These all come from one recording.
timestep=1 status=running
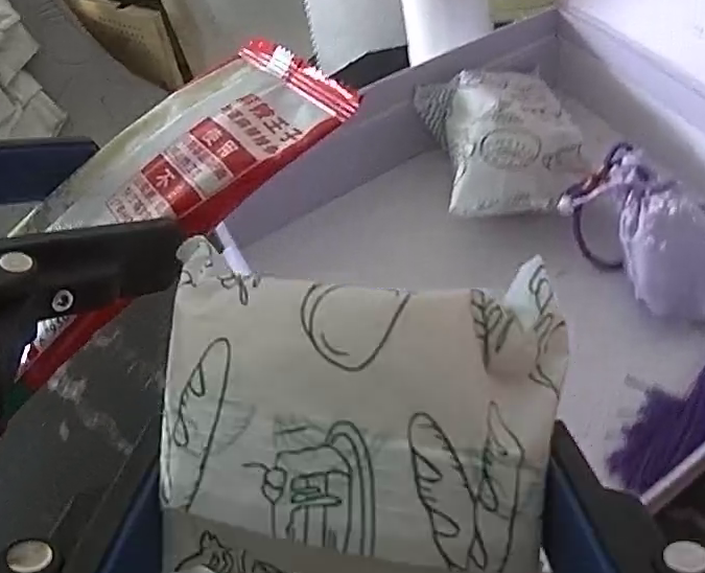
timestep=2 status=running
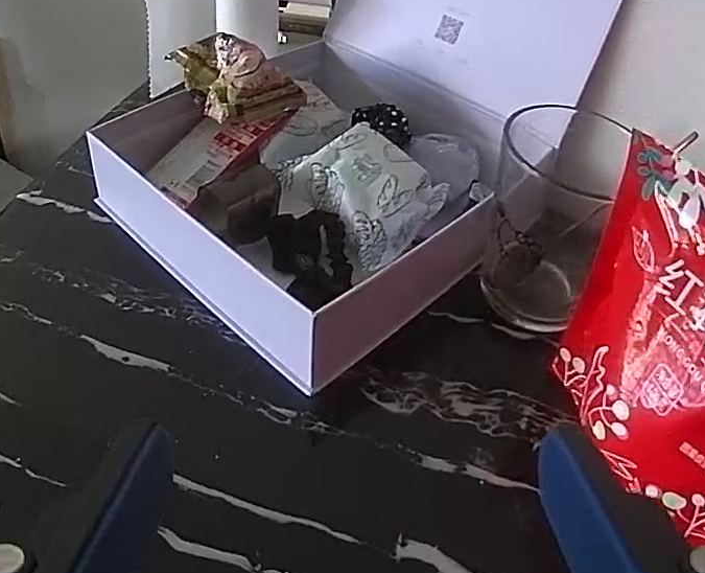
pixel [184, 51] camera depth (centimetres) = 42.5
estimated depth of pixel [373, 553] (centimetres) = 27.6
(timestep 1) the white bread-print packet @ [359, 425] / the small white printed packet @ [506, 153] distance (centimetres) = 21.3
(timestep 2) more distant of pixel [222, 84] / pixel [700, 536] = pixel [222, 84]
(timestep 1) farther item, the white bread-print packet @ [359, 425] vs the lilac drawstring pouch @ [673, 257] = lilac drawstring pouch
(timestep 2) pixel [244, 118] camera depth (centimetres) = 39.7
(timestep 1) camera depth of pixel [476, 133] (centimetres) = 29.1
